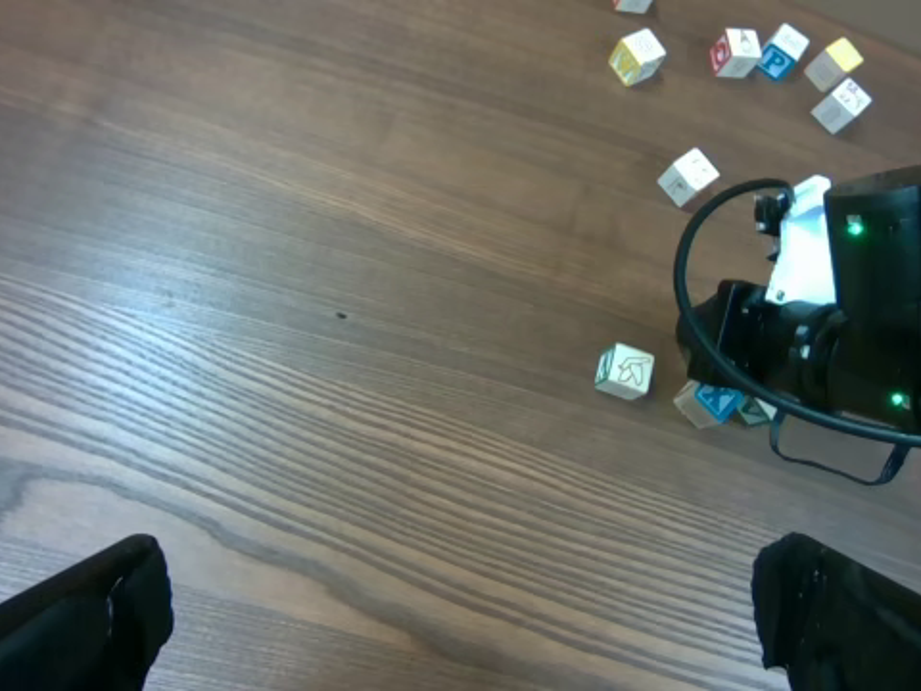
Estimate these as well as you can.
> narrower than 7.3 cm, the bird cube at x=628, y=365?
yes
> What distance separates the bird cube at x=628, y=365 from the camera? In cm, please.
44.1 cm
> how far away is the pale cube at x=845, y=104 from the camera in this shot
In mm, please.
551 mm
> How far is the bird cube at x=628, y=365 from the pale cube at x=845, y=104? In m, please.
0.338 m
